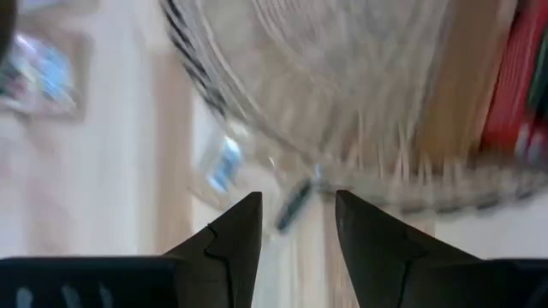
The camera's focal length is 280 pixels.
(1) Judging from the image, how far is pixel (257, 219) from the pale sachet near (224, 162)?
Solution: 11.3 cm.
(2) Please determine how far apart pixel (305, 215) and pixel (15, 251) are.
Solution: 21.8 cm.
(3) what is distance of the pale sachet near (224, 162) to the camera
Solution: 19.6 cm.
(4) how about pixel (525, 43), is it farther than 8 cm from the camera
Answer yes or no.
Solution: Yes.
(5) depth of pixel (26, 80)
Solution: 20.0 cm.
